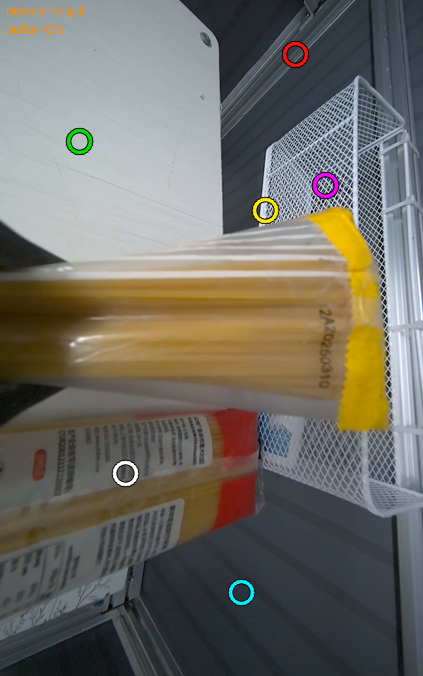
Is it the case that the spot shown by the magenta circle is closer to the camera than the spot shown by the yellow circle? Yep.
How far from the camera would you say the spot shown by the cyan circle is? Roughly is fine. 33 centimetres.
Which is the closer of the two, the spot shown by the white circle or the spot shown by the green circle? The spot shown by the white circle.
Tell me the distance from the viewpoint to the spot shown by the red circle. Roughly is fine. 53 centimetres.
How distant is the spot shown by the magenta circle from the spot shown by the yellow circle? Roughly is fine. 7 centimetres.
